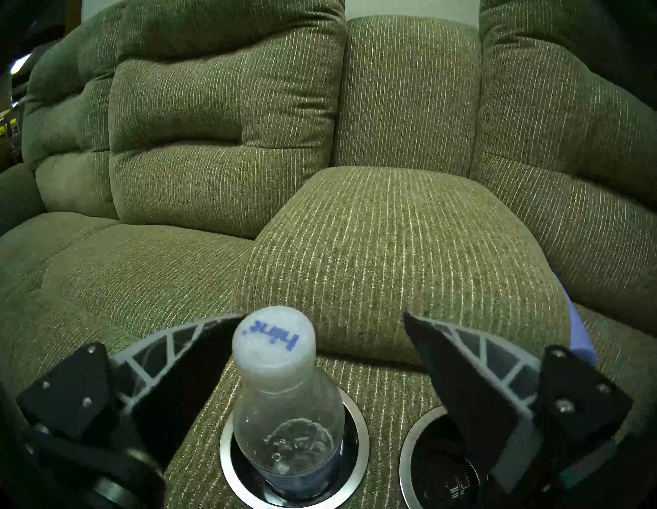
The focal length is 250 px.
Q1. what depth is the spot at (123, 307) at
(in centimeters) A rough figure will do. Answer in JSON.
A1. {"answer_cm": 33}

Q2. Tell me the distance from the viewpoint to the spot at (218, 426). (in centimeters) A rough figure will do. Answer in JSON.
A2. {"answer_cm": 17}

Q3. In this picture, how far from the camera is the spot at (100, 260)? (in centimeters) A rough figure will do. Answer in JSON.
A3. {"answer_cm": 42}

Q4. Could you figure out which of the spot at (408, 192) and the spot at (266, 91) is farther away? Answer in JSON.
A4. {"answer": "spot at (266, 91)"}

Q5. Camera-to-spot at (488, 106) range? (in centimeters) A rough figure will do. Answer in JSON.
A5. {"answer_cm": 42}

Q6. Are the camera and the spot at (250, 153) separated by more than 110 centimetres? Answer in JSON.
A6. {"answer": false}

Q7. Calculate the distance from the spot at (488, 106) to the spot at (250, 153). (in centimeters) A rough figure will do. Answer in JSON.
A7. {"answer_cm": 47}

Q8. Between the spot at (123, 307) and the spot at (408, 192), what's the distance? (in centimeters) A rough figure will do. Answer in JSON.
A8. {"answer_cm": 43}

